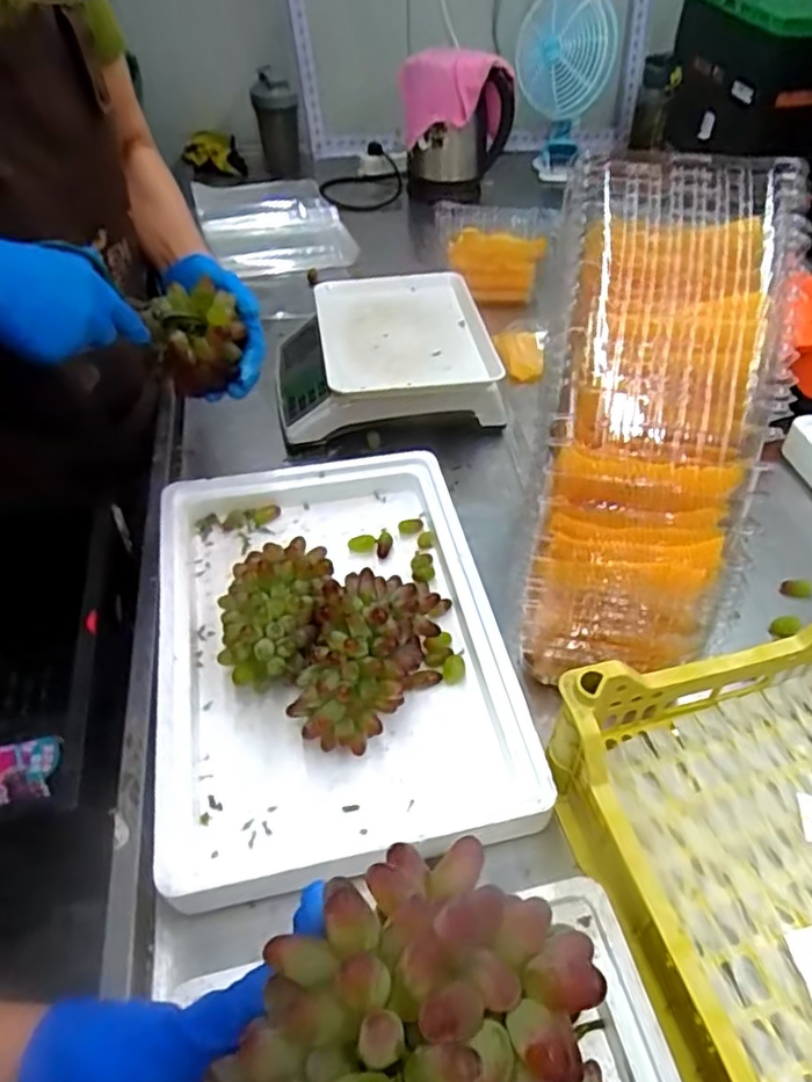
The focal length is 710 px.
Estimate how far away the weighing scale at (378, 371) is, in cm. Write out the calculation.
Edge pixels: (278, 365), (503, 367)
Actual size ≈ 30.2 cm
Size in the image = √((503 - 278)² + (367 - 365)²) = 225 px
Distance = focal length · actual size / size in the image = 710 · 30.2 / 225 = 95.3 cm
